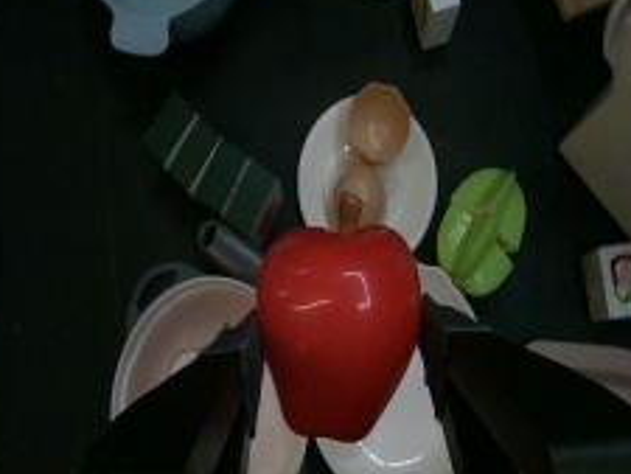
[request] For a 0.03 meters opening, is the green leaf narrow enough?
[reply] No.
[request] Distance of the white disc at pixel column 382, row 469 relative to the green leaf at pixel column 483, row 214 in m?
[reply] About 0.147 meters.
